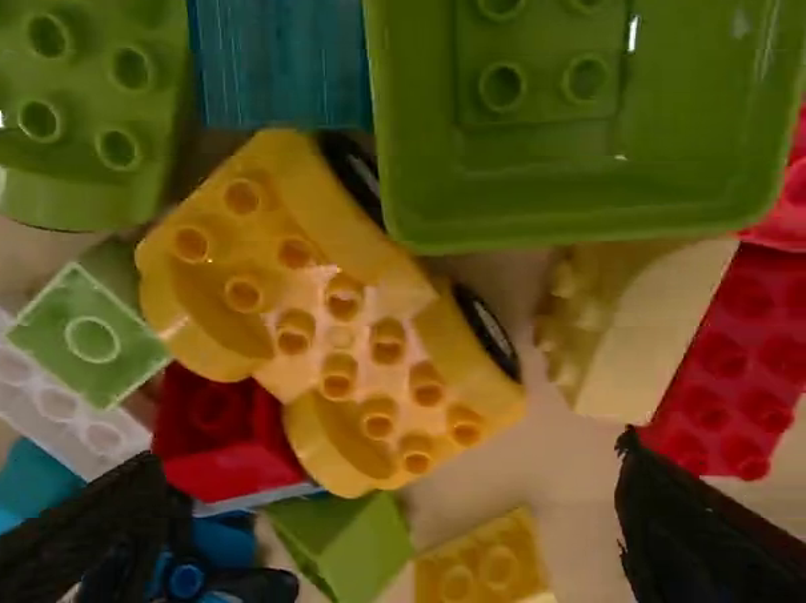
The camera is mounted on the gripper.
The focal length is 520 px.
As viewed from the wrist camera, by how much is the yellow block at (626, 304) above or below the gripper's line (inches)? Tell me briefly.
0.8 in up.

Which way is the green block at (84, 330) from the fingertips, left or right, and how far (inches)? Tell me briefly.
Just about 3.0 in to the left.

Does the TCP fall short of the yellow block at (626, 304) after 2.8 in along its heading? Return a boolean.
false

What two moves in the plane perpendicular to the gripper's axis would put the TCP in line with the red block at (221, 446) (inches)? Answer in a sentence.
It's 1.7 in to the left and 0.9 in down.

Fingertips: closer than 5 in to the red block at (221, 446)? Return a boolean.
true

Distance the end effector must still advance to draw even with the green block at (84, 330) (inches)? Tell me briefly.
The green block at (84, 330): 1.6 in.

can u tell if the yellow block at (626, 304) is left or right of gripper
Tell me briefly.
Right for the yellow block at (626, 304).

